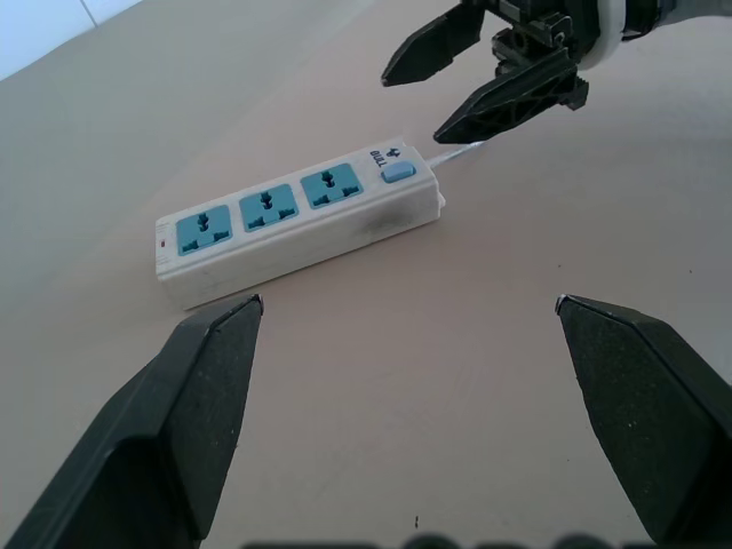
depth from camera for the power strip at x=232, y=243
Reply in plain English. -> The power strip at x=232, y=243 sits 26.8 cm from the camera.
